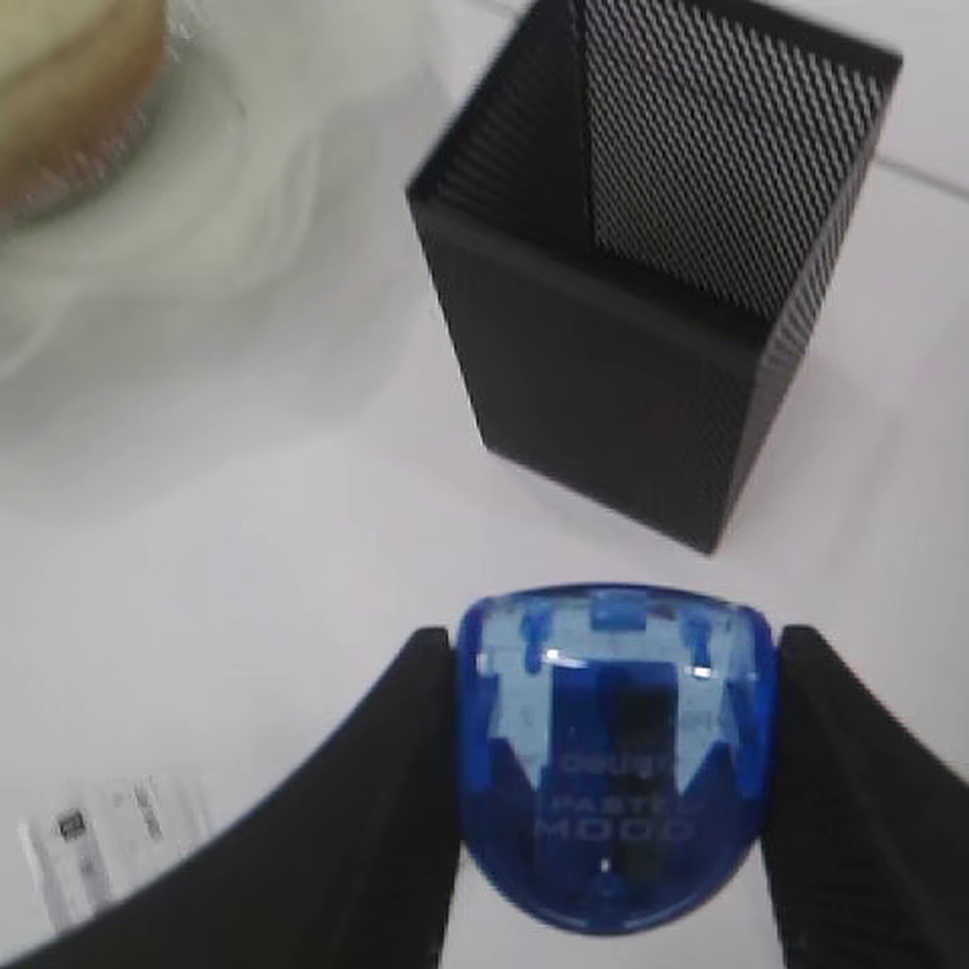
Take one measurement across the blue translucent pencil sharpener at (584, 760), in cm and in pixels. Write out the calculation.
Actual span ≈ 3.2 cm
Edges: (461, 760), (768, 760)
Apparent span = 768 − 461 = 307 px
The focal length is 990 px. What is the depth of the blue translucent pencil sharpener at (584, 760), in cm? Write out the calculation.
Depth = focal length × actual span / apparent span = 990 × 3.2 / 307 = 10.3 cm
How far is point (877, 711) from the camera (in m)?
0.095
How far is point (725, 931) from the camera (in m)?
0.227
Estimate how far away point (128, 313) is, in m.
0.290
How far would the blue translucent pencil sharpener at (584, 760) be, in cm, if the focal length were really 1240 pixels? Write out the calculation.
Depth = focal length × actual span / apparent span = 1240 × 3.2 / 307 = 12.9 cm
